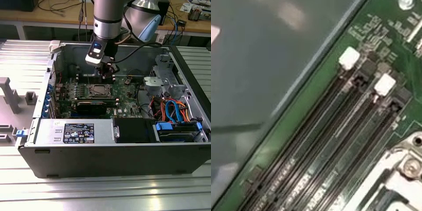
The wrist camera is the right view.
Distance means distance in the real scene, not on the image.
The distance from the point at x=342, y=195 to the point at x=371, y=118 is 1.6 in.
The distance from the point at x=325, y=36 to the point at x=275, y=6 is 2.8 in.
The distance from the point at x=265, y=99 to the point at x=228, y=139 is 0.9 in.
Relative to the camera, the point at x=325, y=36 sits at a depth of 8.0 in.
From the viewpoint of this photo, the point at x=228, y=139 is 7.2 in away.
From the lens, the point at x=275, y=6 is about 5.3 in away.
